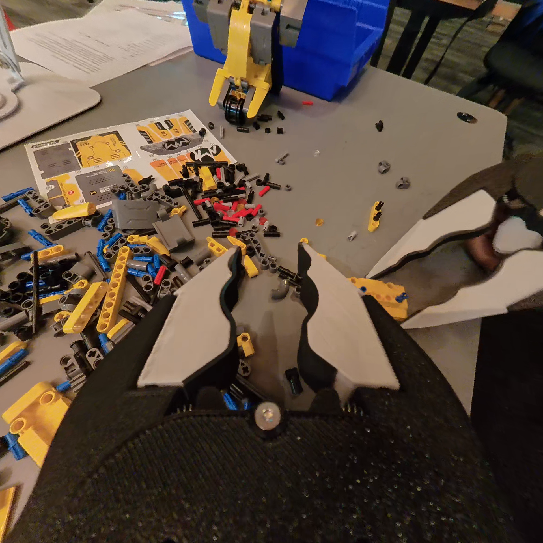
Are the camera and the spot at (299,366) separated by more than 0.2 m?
No
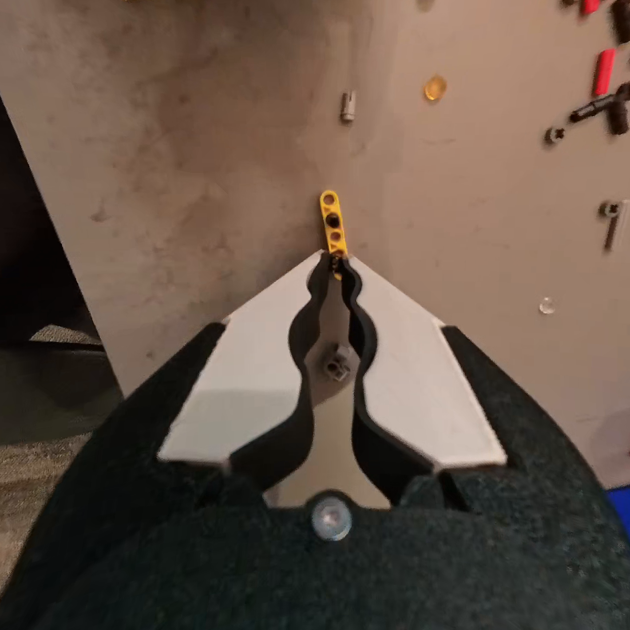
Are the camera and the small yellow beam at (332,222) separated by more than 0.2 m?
No
